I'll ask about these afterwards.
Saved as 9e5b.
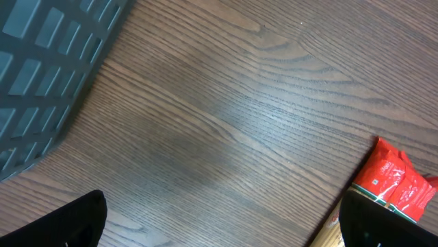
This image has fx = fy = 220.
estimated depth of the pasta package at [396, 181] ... 24.8 centimetres
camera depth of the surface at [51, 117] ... 20.0 centimetres
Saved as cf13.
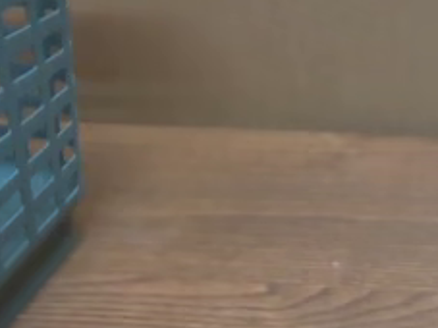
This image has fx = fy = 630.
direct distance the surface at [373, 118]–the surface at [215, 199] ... 19.5 centimetres
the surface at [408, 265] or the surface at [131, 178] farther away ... The surface at [131, 178]
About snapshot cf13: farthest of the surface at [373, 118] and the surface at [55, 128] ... The surface at [373, 118]
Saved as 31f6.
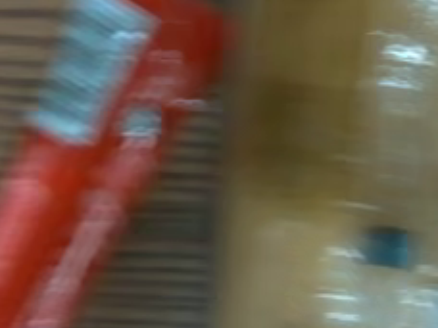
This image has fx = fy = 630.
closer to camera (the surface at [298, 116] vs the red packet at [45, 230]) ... The surface at [298, 116]
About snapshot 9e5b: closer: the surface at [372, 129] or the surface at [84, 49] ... The surface at [84, 49]
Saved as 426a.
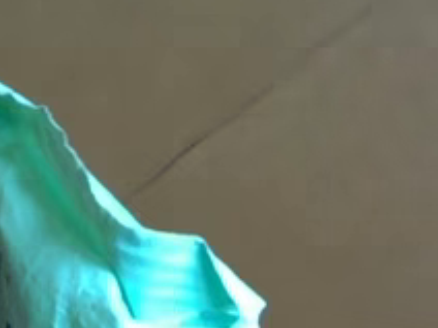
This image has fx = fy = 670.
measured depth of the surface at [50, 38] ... 21.4 centimetres
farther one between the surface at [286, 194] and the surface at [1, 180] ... The surface at [286, 194]
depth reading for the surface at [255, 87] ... 25.1 centimetres
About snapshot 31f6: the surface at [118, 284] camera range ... 16.1 centimetres
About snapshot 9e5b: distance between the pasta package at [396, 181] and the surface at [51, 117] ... 36.3 centimetres
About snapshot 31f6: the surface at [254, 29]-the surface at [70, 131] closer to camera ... The surface at [254, 29]
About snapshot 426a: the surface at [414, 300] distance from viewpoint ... 35.2 centimetres
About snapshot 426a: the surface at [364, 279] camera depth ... 33.3 centimetres
